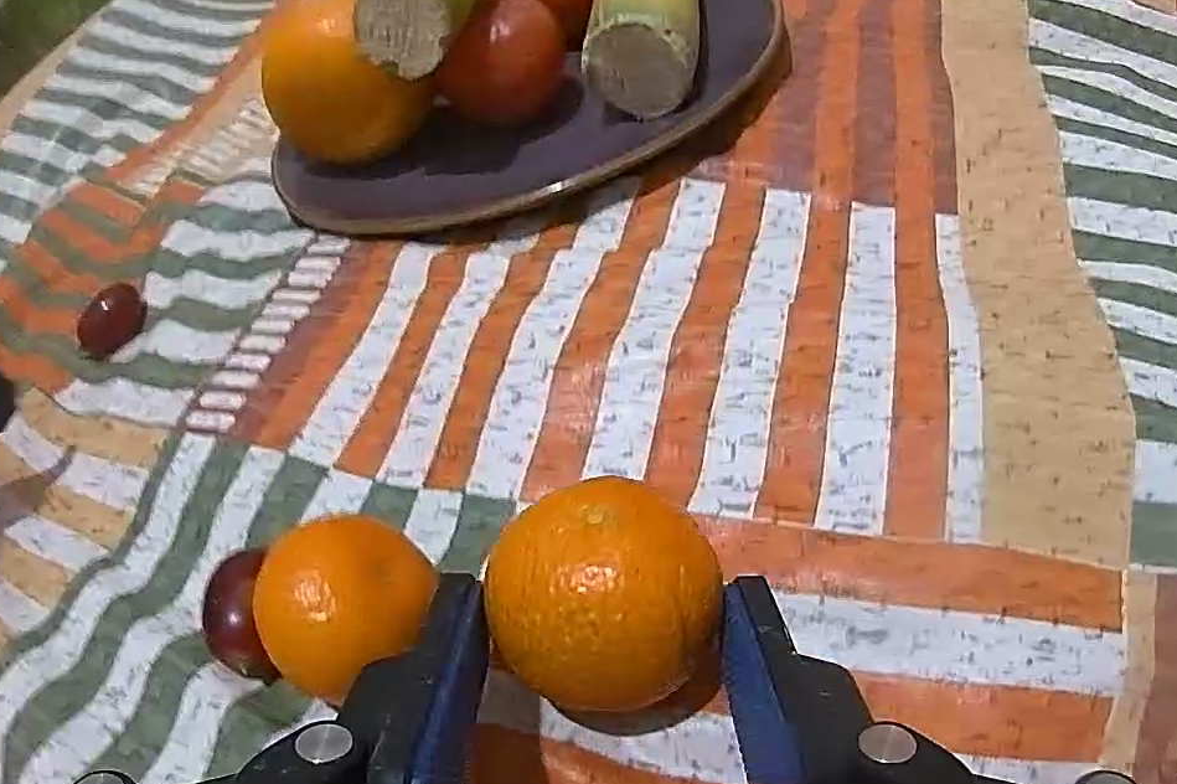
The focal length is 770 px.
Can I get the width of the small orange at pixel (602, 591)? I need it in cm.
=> ~3.6 centimeters
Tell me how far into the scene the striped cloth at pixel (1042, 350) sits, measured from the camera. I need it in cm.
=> ~14.3 centimeters
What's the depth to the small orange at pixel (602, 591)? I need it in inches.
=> ~4.1 inches
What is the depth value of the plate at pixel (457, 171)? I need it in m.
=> ~0.243 meters
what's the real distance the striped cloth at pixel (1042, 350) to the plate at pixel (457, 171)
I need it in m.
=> ~0.185 meters
